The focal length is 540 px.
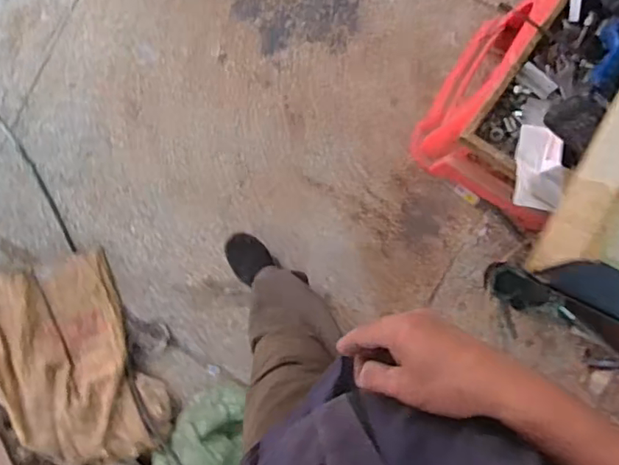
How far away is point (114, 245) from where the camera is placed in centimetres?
146.8

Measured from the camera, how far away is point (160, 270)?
1.476 metres

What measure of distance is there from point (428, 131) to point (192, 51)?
660 mm

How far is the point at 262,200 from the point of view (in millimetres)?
1461

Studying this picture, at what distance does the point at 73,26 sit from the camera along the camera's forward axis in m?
1.464

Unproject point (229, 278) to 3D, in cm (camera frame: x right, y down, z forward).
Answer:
(-22.0, 12.5, 145.6)

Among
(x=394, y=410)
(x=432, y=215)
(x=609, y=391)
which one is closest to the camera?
(x=394, y=410)

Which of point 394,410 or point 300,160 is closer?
point 394,410

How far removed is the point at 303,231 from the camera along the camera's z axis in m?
1.454

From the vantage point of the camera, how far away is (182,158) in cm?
146.7

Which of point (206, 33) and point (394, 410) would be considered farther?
point (206, 33)

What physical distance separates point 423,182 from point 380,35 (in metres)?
0.396

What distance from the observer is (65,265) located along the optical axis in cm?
147.2

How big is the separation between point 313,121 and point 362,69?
184 mm

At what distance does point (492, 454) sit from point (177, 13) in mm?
1399

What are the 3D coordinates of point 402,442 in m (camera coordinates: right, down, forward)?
(0.069, 0.158, 0.407)

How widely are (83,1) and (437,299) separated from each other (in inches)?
49.44

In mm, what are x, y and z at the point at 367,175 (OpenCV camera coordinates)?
(152, -152, 1450)

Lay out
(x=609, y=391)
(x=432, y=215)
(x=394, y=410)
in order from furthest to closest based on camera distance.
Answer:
(x=432, y=215)
(x=609, y=391)
(x=394, y=410)

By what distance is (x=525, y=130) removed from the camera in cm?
88.4

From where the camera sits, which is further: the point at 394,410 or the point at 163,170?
the point at 163,170

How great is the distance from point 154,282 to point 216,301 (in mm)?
184

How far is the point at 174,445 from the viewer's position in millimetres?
1405
